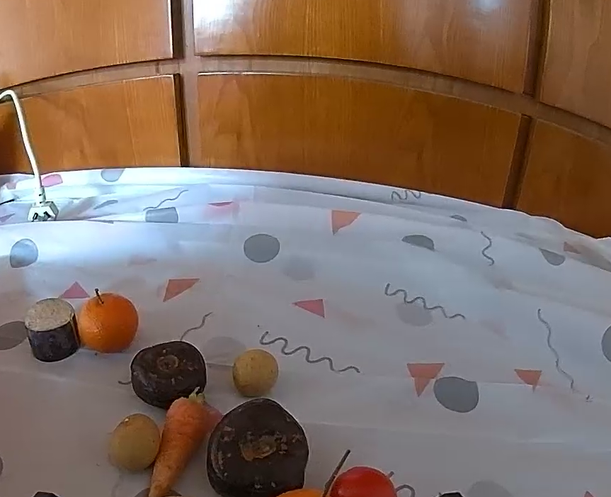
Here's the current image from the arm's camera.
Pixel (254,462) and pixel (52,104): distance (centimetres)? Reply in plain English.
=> Around 51.3 cm, point to point.
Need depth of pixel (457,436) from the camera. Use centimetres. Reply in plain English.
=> The depth is 21.7 cm.
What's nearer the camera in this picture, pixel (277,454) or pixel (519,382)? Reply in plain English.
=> Closer: pixel (277,454)
